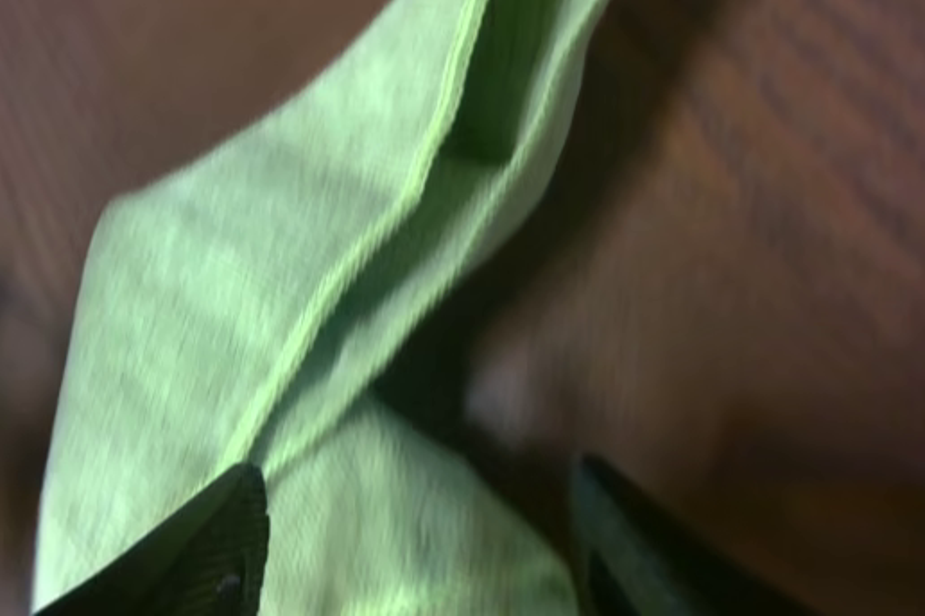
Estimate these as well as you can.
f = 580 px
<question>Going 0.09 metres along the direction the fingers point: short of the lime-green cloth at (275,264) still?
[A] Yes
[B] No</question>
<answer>B</answer>
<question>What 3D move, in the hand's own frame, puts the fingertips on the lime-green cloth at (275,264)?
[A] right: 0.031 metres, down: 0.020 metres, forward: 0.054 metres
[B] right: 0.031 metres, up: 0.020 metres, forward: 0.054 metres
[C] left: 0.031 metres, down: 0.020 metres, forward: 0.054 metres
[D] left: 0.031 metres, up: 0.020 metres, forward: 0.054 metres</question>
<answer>D</answer>
